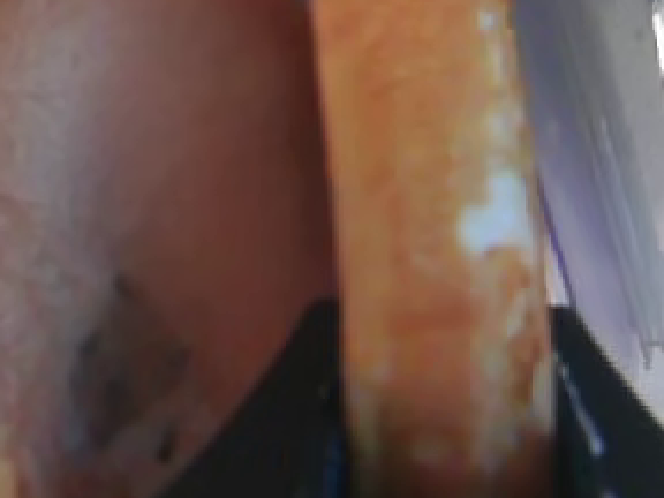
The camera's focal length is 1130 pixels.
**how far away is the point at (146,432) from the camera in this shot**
11.9cm.

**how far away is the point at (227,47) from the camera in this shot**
14.1cm.

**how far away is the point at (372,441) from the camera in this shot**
8.9cm.

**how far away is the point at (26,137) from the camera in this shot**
10.8cm.

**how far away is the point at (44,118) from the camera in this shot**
11.1cm.

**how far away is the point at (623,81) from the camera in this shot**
17.0cm.

